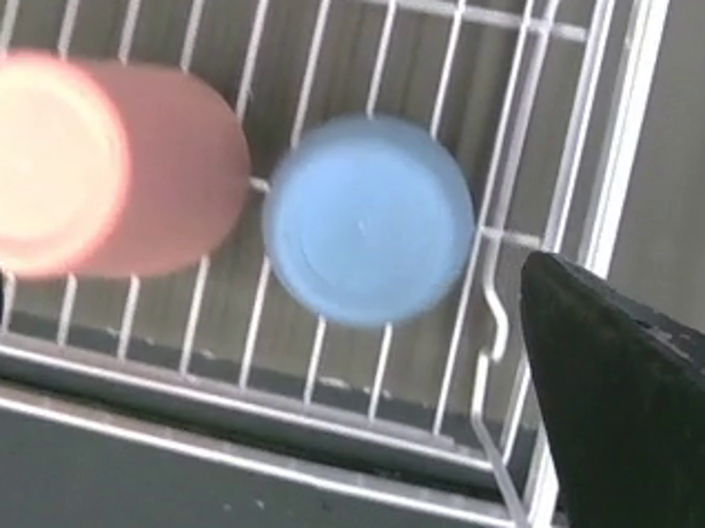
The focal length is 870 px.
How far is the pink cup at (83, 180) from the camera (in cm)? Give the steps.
True size ≈ 5.8 cm
Endpoints: (83, 61), (83, 273)
Apparent size = 273 - 61 = 212 px
Distance = focal length * true size / apparent size = 870 * 5.8 / 212 = 23.8 cm
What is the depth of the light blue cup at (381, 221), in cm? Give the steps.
True size ≈ 6.1 cm
Endpoints: (264, 221), (473, 221)
Apparent size = 473 - 264 = 209 px
Distance = focal length * true size / apparent size = 870 * 6.1 / 209 = 25.4 cm
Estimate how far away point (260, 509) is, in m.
0.393
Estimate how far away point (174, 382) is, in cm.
37.6
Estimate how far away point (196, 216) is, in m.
0.297
